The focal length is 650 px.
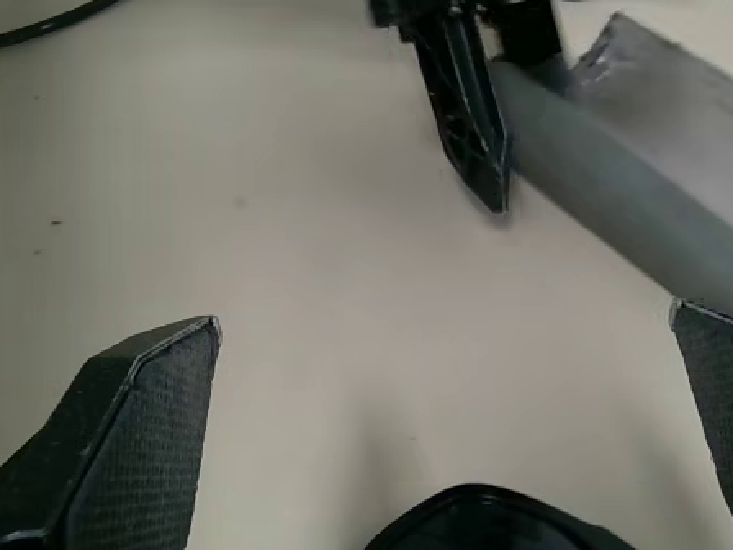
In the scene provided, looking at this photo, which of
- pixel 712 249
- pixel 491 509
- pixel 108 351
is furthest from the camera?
pixel 712 249

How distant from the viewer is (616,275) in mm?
251

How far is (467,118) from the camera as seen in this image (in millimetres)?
243

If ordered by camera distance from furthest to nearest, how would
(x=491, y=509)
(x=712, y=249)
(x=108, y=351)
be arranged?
(x=712, y=249) → (x=491, y=509) → (x=108, y=351)

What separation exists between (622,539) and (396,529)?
0.199 ft

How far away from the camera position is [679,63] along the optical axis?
0.290 metres

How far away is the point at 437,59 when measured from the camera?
245 mm

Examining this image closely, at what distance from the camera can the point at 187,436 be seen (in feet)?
0.282

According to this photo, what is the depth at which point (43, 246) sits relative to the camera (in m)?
0.210

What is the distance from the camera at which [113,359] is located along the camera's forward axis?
75 millimetres

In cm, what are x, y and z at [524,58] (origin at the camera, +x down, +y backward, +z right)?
(-9.1, -27.3, 6.7)

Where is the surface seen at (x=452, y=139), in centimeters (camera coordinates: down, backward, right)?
(-5.3, -25.3, 3.4)

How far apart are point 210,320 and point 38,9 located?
261 millimetres

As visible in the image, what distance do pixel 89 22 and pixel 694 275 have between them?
277 millimetres

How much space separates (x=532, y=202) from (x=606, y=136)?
4.0cm

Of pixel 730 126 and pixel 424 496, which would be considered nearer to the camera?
pixel 424 496

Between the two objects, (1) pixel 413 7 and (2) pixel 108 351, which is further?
(1) pixel 413 7

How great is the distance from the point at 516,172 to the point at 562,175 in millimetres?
22

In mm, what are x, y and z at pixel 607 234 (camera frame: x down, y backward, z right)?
(-16, -259, 98)

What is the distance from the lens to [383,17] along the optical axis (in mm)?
245

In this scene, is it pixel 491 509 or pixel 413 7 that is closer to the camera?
pixel 491 509

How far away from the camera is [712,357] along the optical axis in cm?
8.9
